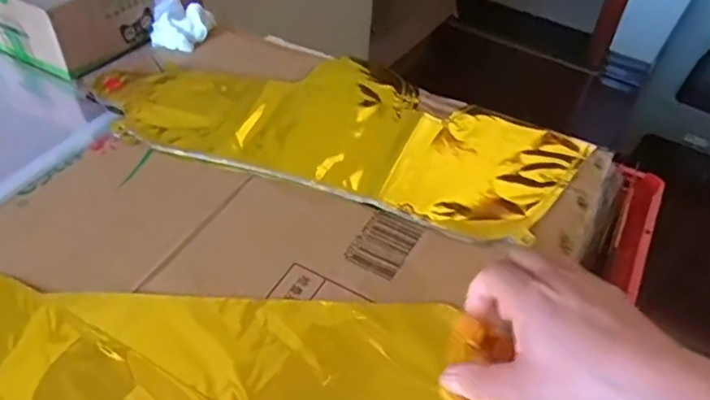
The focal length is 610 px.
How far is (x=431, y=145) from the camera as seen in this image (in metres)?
0.51

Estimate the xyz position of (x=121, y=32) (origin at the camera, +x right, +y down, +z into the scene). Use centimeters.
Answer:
(-23.1, -16.5, 60.0)

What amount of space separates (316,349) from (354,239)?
98 mm

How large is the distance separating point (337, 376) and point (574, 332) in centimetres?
14.1

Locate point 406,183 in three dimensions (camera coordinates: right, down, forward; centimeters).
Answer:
(4.1, -1.3, 48.7)

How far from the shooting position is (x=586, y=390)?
0.988ft

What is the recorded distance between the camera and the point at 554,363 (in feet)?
1.03

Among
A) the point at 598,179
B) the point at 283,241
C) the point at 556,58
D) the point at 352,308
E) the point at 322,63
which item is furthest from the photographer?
the point at 556,58

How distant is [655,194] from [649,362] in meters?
0.64

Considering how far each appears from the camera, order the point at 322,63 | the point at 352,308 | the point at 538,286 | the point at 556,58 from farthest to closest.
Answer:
the point at 556,58 → the point at 322,63 → the point at 352,308 → the point at 538,286

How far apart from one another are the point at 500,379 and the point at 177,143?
0.33 m

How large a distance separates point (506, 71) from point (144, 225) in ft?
5.98

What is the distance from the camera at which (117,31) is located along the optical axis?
0.60m

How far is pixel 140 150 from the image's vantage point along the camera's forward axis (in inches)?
19.65

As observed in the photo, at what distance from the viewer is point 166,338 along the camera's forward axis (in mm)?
374

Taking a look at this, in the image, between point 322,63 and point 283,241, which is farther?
point 322,63

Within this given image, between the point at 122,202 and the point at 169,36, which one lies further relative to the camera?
the point at 169,36

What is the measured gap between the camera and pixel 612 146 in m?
2.08

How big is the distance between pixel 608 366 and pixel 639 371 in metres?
0.01

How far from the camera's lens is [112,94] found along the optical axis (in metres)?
0.54

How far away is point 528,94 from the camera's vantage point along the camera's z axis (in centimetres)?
213.6

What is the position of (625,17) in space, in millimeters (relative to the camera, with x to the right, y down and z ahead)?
(1039, -699, 2326)
